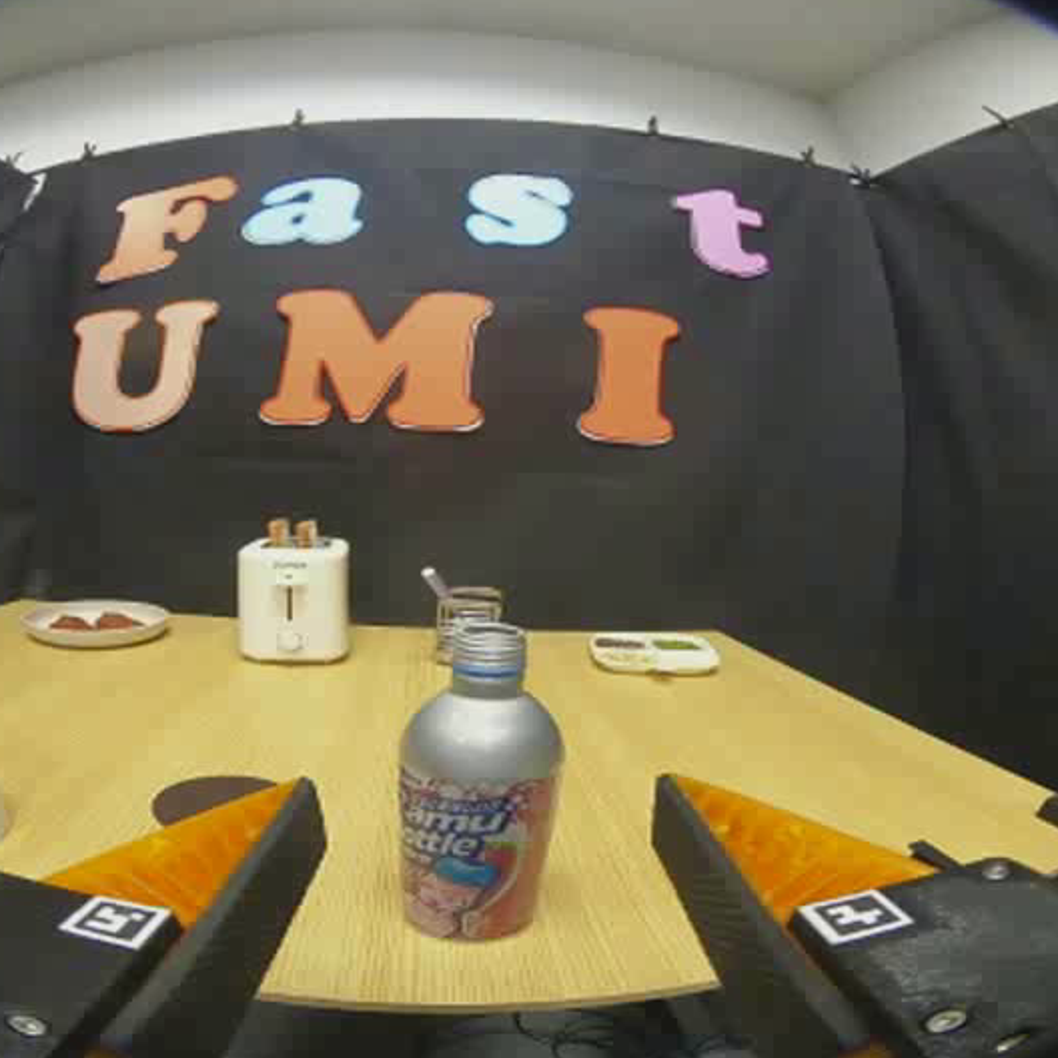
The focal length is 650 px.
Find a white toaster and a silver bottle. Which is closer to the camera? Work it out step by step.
White toaster: at (295, 598), depth ≈ 70.7 cm
Silver bottle: at (479, 788), depth ≈ 23.0 cm
Compare the depths: 23.0 < 70.7
Closer to the camera: silver bottle
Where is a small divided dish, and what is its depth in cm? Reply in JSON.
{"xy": [654, 650], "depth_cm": 73.2}
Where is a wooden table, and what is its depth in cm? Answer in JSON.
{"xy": [113, 720], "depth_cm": 48.3}
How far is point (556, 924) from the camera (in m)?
0.258
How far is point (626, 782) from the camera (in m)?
0.426
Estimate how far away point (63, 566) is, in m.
0.993
